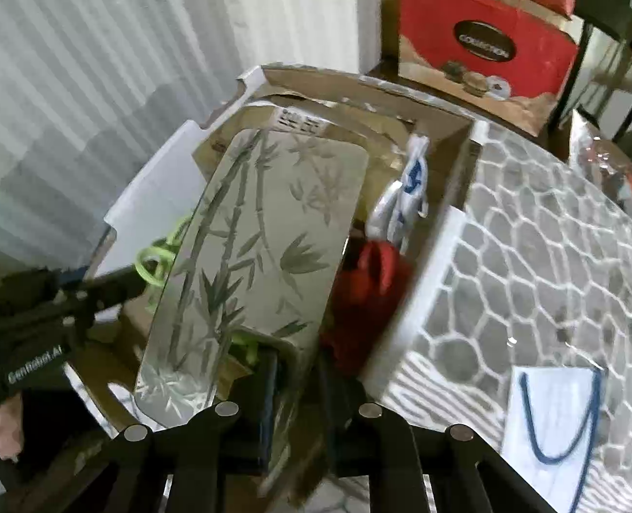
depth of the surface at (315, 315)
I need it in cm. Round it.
12 cm
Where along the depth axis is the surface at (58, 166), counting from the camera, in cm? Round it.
30 cm
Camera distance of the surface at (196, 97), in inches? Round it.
15 in
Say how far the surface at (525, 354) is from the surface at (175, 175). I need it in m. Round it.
0.27 m
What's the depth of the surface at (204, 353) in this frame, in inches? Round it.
5 in
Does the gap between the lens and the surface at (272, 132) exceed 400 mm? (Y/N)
N
